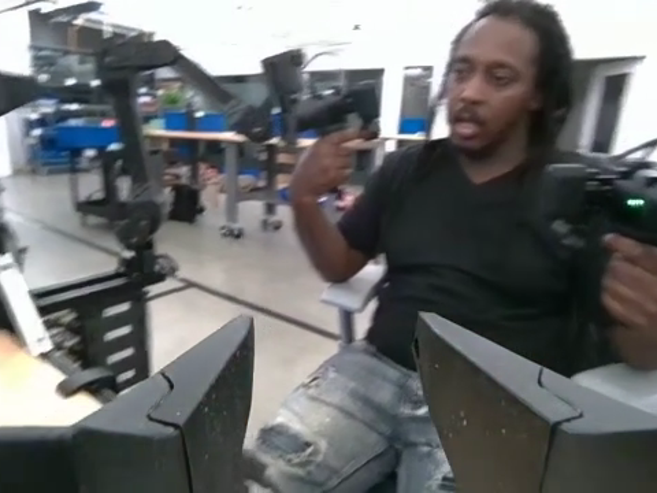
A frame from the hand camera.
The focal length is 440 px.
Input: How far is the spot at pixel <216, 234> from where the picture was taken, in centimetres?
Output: 444.7 cm
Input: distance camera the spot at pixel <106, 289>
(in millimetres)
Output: 703 mm
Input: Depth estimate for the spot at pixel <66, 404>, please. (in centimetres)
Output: 43.6 cm
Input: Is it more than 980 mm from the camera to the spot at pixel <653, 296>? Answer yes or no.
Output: no
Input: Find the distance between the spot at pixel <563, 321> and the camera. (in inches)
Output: 31.3 in
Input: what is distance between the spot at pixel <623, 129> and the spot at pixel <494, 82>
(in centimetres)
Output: 482.2 cm
